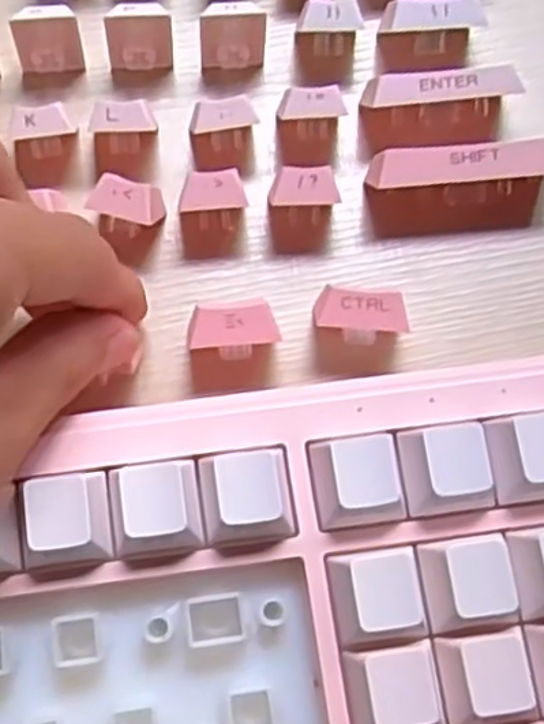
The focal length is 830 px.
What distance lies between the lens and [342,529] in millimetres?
172

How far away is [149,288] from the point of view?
0.217 meters

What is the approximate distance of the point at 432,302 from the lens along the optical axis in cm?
22.2

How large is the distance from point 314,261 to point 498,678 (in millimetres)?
114

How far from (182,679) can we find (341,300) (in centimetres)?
9.5

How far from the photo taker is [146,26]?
9.09 inches

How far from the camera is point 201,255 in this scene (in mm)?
222

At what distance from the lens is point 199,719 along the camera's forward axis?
167mm

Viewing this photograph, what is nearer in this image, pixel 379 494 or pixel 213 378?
pixel 379 494

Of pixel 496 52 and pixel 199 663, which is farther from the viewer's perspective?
pixel 496 52

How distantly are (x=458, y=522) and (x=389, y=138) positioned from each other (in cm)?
11.6

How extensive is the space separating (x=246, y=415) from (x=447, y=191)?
0.091 m

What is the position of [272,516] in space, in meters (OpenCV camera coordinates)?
(0.000, 0.030, 0.163)

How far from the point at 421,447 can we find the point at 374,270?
7.0 cm

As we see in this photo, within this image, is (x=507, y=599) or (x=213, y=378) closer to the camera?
(x=507, y=599)

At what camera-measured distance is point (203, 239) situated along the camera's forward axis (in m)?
0.222

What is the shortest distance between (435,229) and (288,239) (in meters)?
0.040

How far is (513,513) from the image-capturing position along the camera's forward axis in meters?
0.177

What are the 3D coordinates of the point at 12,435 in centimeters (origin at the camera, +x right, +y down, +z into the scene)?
(-4.8, 1.4, 15.0)

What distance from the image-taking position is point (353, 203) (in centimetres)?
23.0

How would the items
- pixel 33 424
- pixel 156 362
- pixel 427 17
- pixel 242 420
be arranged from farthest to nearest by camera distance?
pixel 427 17, pixel 156 362, pixel 242 420, pixel 33 424

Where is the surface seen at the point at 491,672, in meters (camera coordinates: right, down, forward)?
(0.042, 0.060, 0.159)

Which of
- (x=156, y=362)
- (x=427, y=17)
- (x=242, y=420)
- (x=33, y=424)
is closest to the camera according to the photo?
(x=33, y=424)
